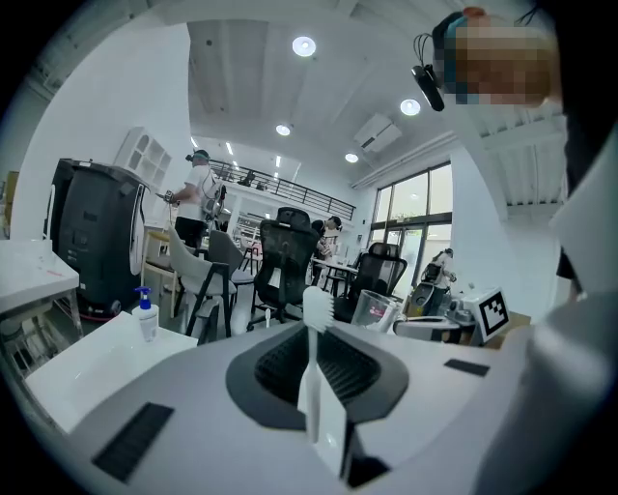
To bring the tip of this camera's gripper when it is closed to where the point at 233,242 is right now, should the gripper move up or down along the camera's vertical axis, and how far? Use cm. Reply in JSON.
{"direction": "up", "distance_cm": 10.4}

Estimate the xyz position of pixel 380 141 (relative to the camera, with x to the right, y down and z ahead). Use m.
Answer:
(2.385, -3.585, 3.954)

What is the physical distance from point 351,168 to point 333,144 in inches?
54.67

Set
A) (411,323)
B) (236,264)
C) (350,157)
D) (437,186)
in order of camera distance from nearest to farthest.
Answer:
1. (411,323)
2. (236,264)
3. (437,186)
4. (350,157)

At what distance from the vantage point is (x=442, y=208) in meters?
3.054

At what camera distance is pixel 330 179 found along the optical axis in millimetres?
6143

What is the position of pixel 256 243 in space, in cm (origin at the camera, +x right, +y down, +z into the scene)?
(-201.6, -20.1, 531.4)

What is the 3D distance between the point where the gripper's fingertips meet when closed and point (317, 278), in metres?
1.306

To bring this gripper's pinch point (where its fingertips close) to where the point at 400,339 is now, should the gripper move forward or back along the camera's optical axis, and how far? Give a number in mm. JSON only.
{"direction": "back", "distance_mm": 45}

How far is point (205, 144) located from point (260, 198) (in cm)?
365.7

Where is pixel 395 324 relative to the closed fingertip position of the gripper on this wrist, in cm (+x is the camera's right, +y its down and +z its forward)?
(14.3, 8.1, 10.9)

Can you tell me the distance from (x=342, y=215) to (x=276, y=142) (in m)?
4.155

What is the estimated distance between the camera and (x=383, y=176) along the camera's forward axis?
497.4 cm

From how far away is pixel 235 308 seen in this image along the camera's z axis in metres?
1.475

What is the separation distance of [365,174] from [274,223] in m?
6.113

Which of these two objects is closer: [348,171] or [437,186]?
[437,186]

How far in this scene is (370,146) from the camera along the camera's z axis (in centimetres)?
431.5

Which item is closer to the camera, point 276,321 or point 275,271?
point 275,271

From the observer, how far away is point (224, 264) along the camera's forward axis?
83.7 centimetres

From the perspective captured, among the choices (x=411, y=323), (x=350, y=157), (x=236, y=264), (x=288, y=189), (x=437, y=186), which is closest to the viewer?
(x=411, y=323)

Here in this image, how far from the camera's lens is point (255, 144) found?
5091mm

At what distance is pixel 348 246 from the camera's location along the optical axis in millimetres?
6133

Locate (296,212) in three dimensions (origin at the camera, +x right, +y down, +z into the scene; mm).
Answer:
(-100, -284, 1118)

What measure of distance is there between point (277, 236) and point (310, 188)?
5.466 metres

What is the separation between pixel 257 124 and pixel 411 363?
6.761 metres

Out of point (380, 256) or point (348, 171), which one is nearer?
point (380, 256)

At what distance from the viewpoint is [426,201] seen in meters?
3.590
